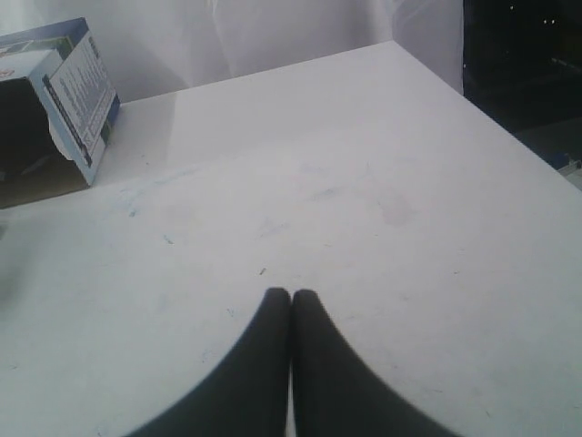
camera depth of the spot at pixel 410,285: 0.31 m.
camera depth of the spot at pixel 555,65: 1.91 m.
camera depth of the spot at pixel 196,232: 0.41 m.
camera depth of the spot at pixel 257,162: 0.49 m.
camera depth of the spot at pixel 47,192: 0.51 m.
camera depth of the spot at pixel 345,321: 0.30 m.
